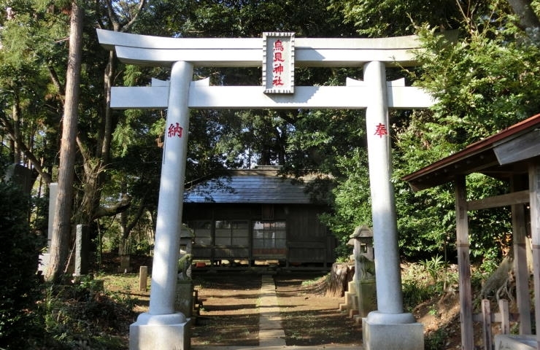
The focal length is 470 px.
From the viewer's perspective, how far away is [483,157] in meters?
4.77

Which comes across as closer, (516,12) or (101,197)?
(516,12)

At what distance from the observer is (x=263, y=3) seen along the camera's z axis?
45.4ft

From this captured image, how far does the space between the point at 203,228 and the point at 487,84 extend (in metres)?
17.4

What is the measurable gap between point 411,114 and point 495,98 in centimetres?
403

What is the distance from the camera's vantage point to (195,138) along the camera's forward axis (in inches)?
680

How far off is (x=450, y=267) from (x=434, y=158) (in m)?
4.14

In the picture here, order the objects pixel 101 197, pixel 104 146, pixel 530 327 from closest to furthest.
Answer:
pixel 530 327
pixel 104 146
pixel 101 197

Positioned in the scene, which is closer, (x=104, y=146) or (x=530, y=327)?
(x=530, y=327)

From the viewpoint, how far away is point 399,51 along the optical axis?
26.1 feet

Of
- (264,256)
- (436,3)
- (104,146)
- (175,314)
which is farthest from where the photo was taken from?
(264,256)

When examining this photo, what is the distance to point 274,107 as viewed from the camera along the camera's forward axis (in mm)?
7883

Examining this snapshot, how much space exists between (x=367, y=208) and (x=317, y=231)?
10752 millimetres

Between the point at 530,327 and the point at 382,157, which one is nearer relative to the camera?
the point at 530,327

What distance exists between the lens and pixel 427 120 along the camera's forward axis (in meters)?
9.82

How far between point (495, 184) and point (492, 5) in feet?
9.89

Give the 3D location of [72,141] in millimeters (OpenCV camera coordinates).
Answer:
(-4792, -806, 11508)

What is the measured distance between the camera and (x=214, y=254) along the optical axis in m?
22.4

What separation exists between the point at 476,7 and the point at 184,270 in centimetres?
807

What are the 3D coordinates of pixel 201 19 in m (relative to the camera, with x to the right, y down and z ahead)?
(-2.07, -4.67, 14.22)

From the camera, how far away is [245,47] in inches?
311

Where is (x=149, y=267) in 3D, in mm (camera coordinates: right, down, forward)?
(-4965, 3818, 19609)

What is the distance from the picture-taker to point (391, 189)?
767cm
